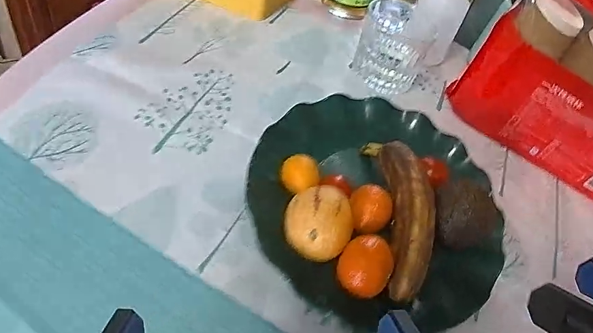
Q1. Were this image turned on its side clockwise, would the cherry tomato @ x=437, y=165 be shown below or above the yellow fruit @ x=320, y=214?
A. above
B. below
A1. B.

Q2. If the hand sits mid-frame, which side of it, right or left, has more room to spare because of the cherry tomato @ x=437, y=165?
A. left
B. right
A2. A.

